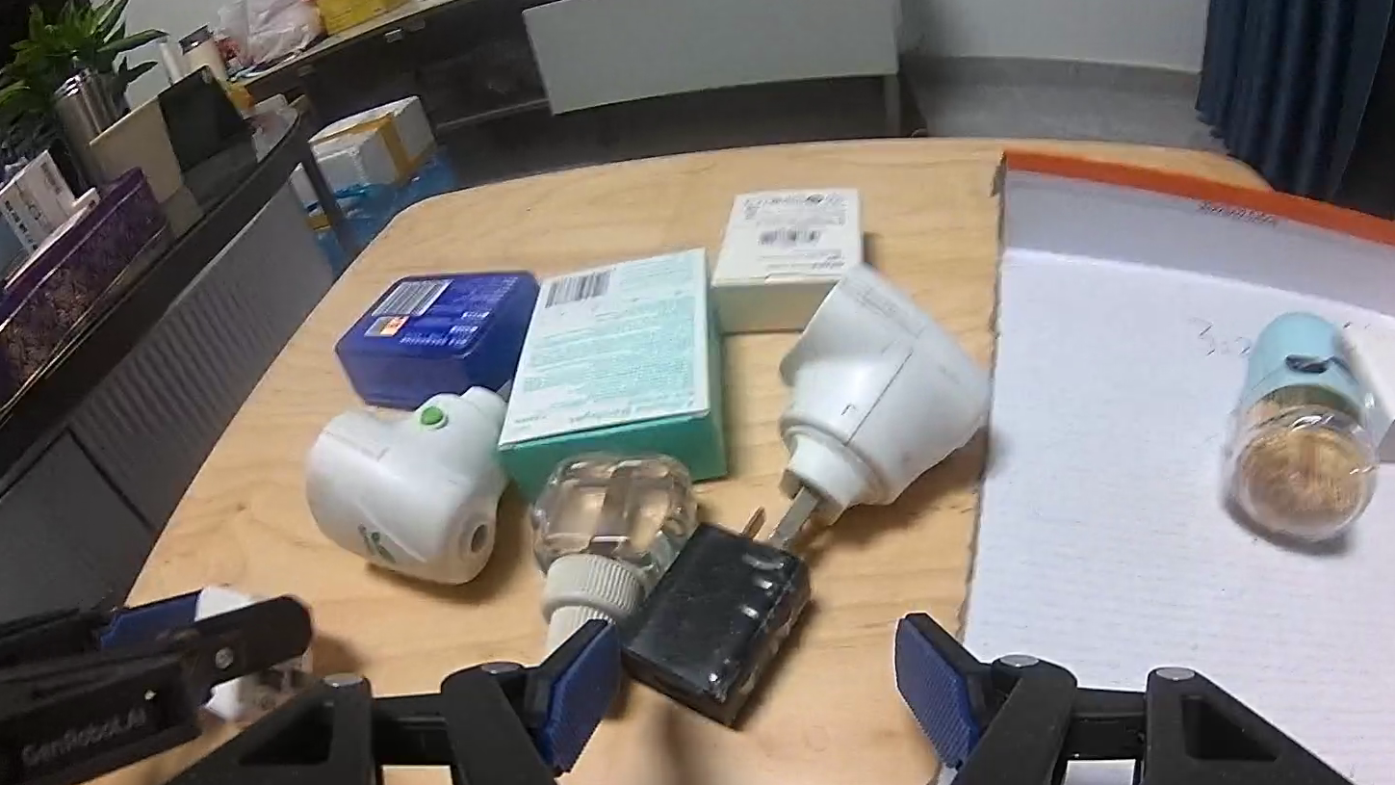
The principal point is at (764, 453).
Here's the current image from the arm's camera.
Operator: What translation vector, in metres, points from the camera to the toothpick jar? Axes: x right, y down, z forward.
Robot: 0.158, -0.009, 0.164
